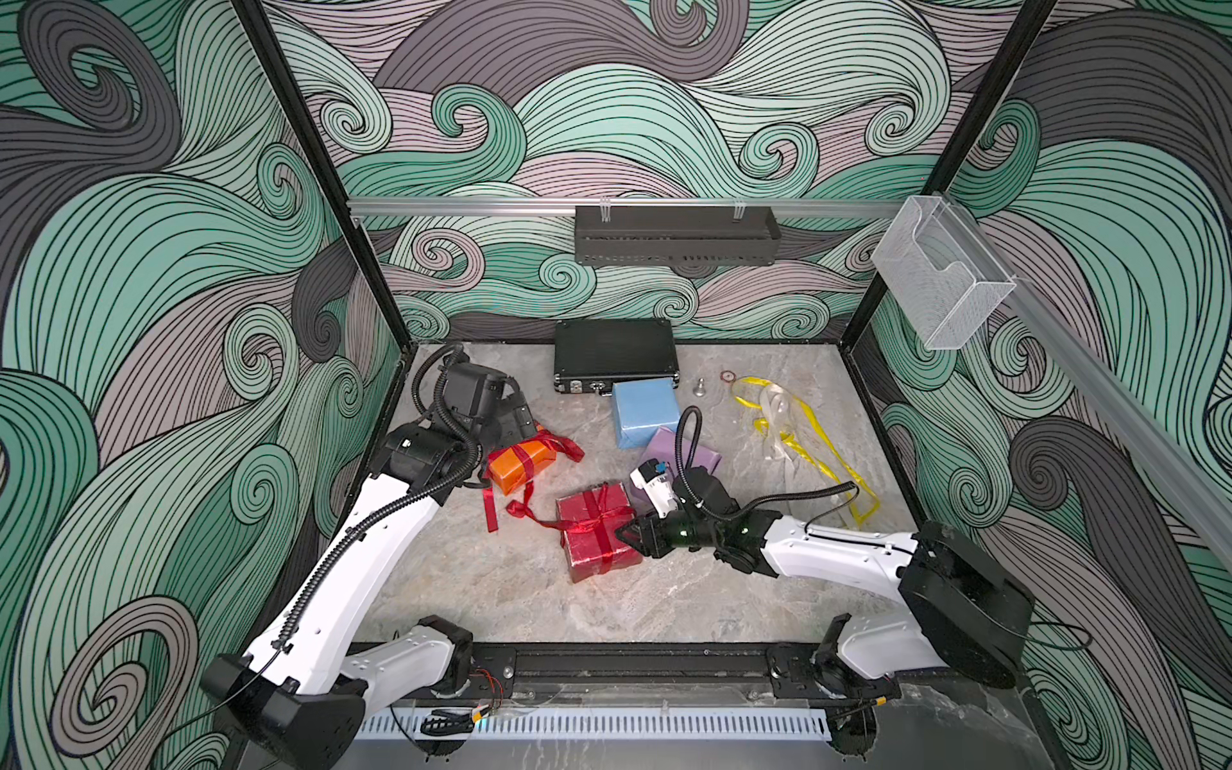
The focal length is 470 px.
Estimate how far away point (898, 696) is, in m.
0.726
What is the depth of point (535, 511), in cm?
93.5
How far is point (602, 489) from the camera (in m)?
0.882
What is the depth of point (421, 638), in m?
0.613
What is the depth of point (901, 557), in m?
0.472
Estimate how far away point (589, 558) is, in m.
0.798
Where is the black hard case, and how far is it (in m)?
(602, 354), 1.161 m
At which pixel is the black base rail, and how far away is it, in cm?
(530, 662), 77.5 cm
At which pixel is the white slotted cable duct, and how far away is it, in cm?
(740, 723), 70.8 cm
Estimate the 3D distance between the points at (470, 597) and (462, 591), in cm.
2.0
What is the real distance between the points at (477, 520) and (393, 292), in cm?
61.1
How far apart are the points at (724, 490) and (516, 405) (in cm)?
32.0
